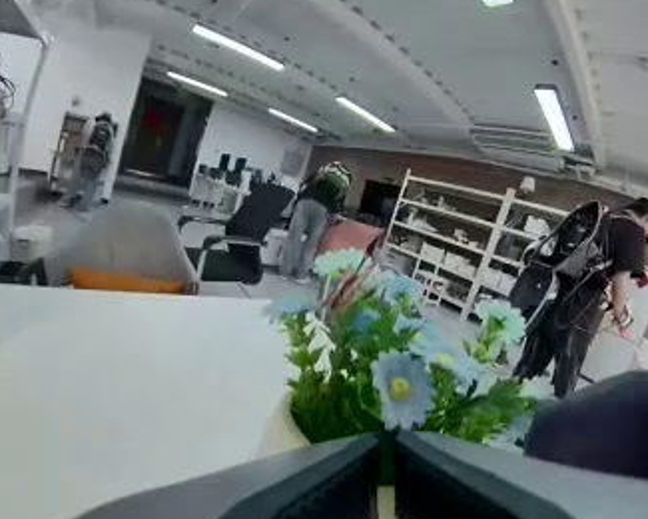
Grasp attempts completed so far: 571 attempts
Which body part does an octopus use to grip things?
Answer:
Its suckered arms
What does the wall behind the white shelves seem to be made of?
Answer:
It seems to be made of brick.
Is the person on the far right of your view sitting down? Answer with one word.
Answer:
No
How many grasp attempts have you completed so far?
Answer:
I have completed 571 grasp attempts so far.
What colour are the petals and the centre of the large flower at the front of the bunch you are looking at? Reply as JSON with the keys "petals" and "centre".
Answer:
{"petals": "pale blue", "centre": "yellow"}
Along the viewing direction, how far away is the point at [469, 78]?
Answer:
10 ft
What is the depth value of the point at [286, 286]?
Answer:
11 ft
